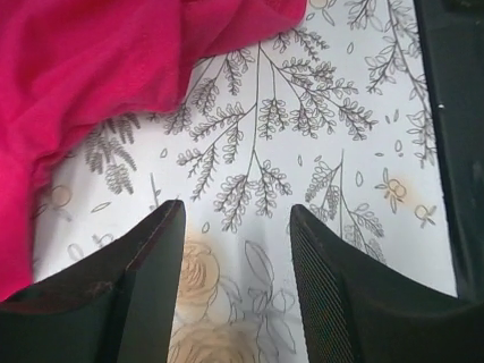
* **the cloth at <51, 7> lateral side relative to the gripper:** left
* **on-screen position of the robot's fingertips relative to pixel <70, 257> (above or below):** above
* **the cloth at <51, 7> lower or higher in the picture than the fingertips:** higher
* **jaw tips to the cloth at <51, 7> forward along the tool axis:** 9.6 centimeters
